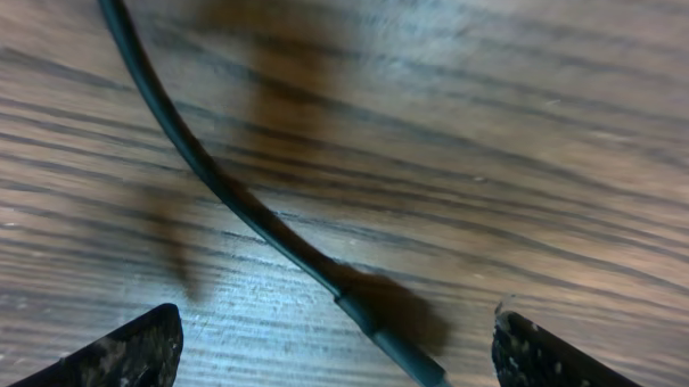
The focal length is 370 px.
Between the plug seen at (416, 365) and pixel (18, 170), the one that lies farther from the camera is the plug seen at (416, 365).
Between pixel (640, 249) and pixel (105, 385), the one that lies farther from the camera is pixel (640, 249).
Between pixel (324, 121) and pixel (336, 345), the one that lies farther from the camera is pixel (336, 345).
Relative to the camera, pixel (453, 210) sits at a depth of 105 mm.
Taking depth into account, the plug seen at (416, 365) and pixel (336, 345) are 26 mm apart.
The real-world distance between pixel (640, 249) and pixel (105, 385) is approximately 149 mm.
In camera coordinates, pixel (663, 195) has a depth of 112 mm.
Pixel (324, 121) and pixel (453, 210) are 45 mm apart.
